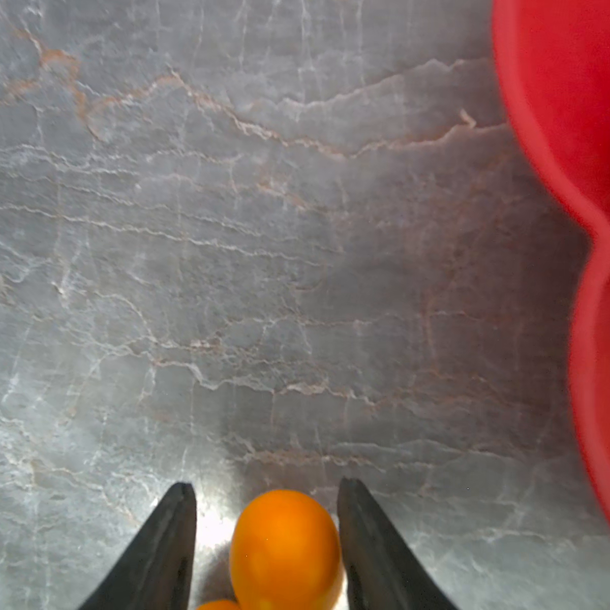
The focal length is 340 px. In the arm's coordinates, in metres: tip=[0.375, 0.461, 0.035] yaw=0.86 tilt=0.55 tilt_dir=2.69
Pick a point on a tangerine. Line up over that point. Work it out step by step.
Tangerine: at (285, 544)
Where the gripper would land: (268, 496)
Gap right in the picture ≈ 0.005 m
Gap up in the picture ≈ -0.007 m
Picture right, in the arm's axes = (cos(yaw), sin(yaw)) = (cos(0.86), sin(0.86)) = (0.652, 0.758)
Picture up, in the arm's axes = (-sin(yaw), cos(yaw)) = (-0.758, 0.652)
Move = gap right × picture right + gap up × picture up = 0.005 × (0.652, 0.758) + (-0.007) × (-0.758, 0.652) = (0.009, -0.001) m
New position = tip + move = (0.375, 0.461) + (0.009, -0.001) = (0.384, 0.460) m
Length of the move = √(0.009² + (-0.001)²) = 0.009 m
Lined up to begin with (within 0.02 m)? 0.009 < 0.02, so yes
